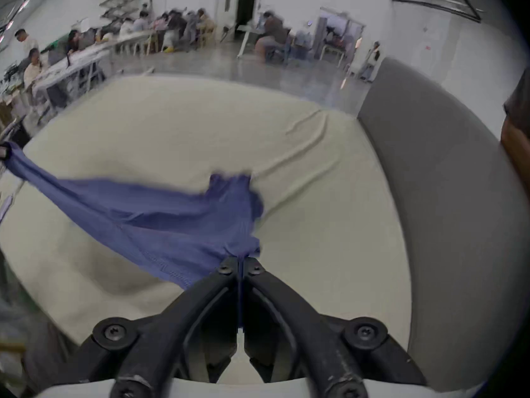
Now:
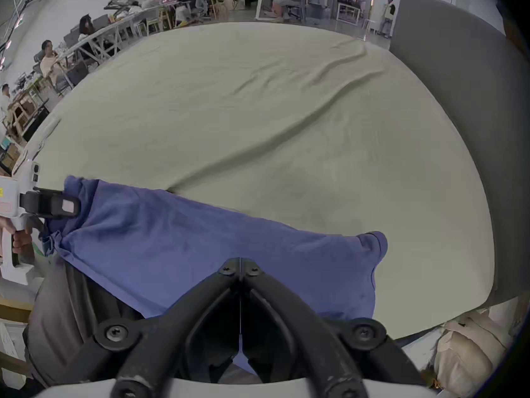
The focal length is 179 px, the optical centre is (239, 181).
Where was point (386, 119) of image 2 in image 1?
[297, 253]
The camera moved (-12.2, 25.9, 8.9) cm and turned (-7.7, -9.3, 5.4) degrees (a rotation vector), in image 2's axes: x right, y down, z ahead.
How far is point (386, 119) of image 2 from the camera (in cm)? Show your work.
Match in image 1: (297, 253)
Lens distortion: too large to triangulate
Depth ≈ 31.7 cm
